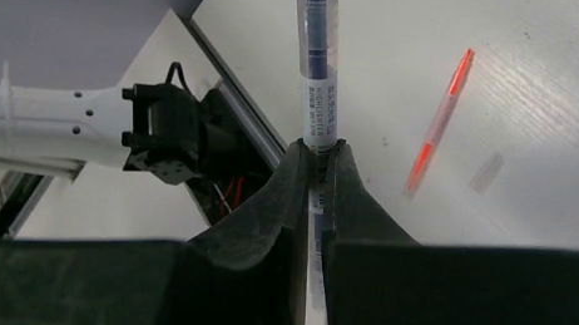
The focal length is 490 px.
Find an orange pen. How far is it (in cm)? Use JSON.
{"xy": [443, 117], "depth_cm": 44.1}
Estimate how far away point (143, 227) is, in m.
0.650
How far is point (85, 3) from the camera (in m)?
0.684
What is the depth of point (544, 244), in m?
0.366
